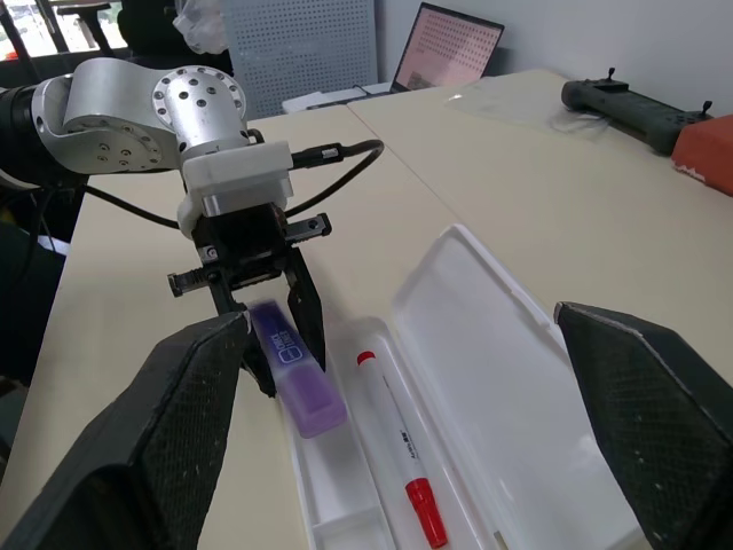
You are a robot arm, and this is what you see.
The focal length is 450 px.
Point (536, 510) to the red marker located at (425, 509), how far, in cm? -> roughly 5.7 cm
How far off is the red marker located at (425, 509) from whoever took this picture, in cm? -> roughly 24.5 cm
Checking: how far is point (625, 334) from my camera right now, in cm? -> roughly 7.6 cm
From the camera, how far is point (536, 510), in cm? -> roughly 22.6 cm
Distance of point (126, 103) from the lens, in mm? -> roughly 261 mm
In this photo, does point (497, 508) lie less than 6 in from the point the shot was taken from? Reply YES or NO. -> NO
